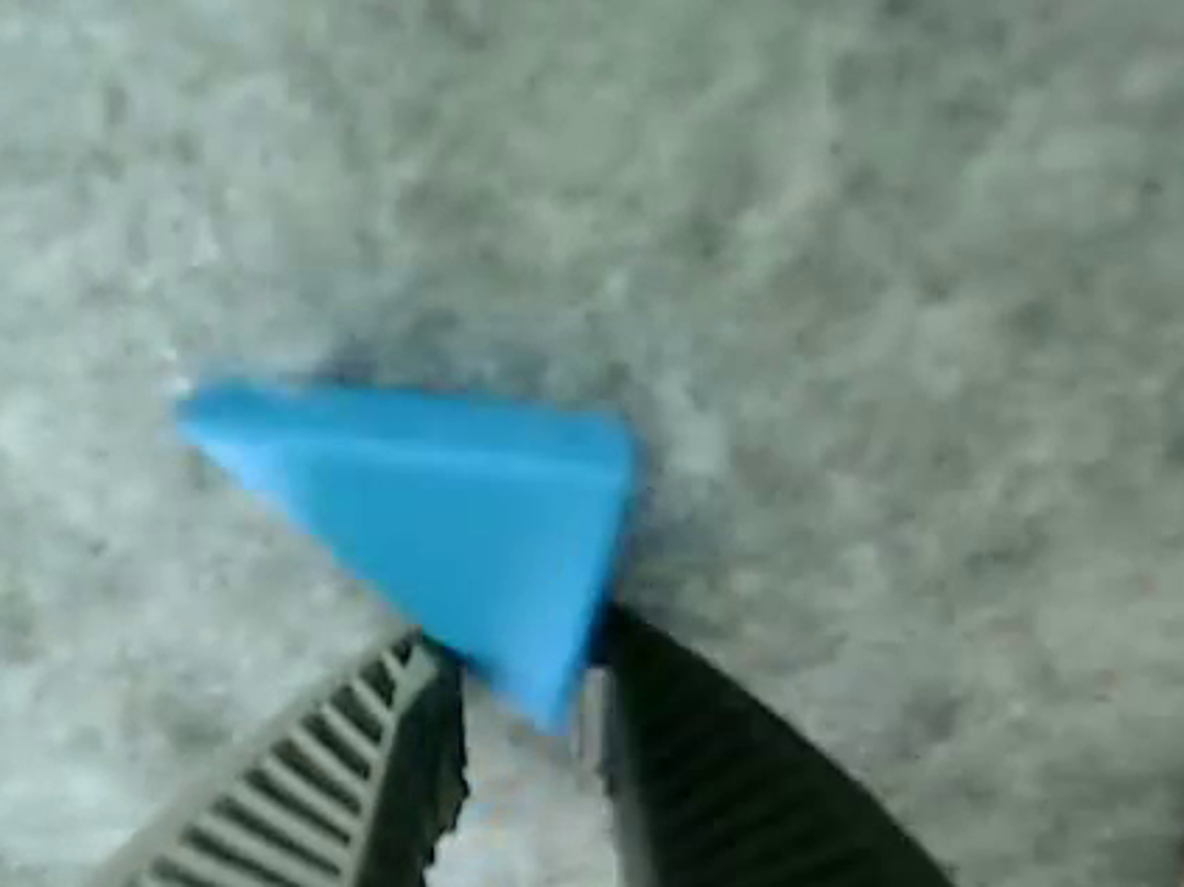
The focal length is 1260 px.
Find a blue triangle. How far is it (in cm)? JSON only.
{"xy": [429, 516], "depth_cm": 10.0}
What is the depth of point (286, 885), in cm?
8.9
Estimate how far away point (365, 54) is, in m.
0.083
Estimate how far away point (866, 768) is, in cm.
12.9
